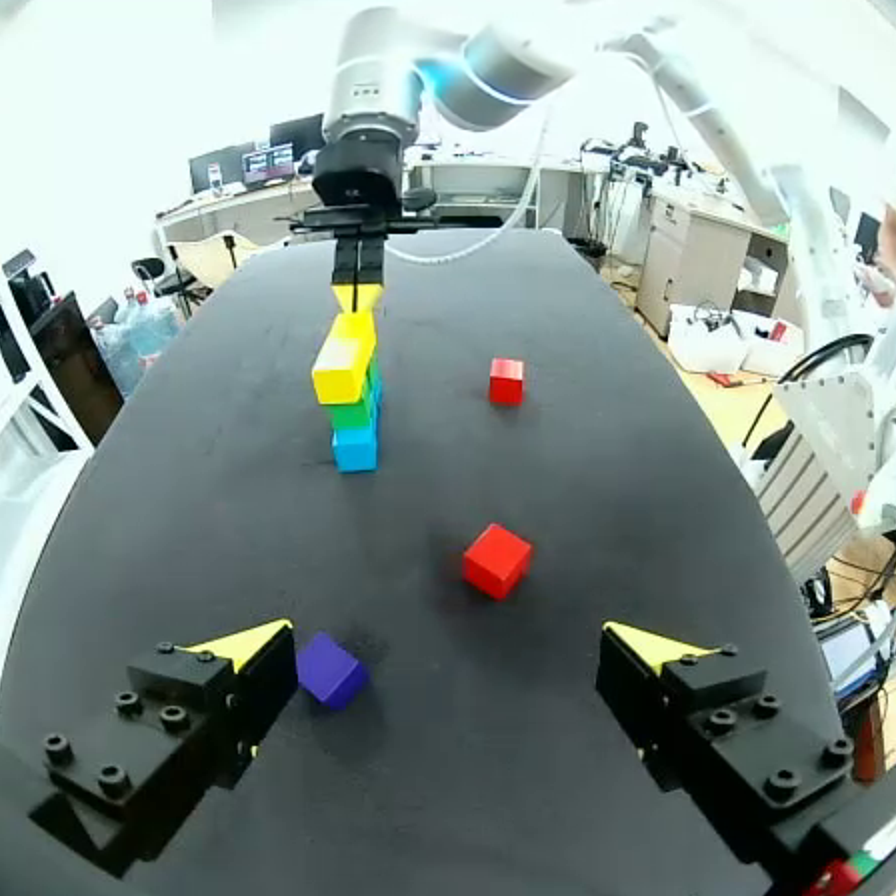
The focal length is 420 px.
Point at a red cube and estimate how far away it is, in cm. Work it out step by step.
Pixel: (495, 565)
Endpoints: (475, 587), (516, 536)
Size in pixels = √((516 − 475)² + (587 − 536)²) = 65 px
Actual size ≈ 4.1 cm
Depth = focal length × actual size / size in pixels = 420 × 4.1 / 65 = 26.5 cm
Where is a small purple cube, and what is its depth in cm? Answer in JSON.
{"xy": [331, 675], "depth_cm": 20.2}
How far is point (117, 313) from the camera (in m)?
1.69
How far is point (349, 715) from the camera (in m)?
0.21
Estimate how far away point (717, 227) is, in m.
1.44
